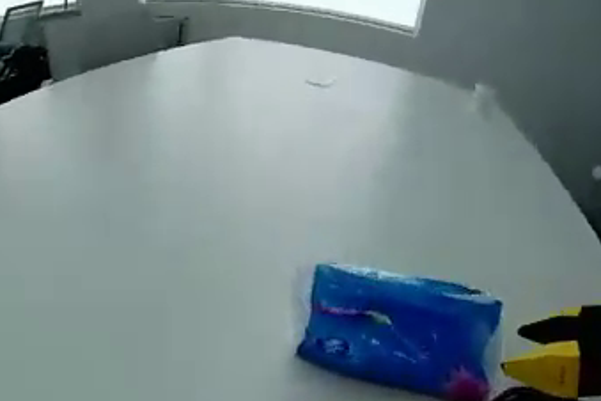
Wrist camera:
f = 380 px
the blue tissue pack at pixel (405, 332) width, estimated (millimetres):
73
the blue tissue pack at pixel (405, 332) range from camera (millimetres):
232
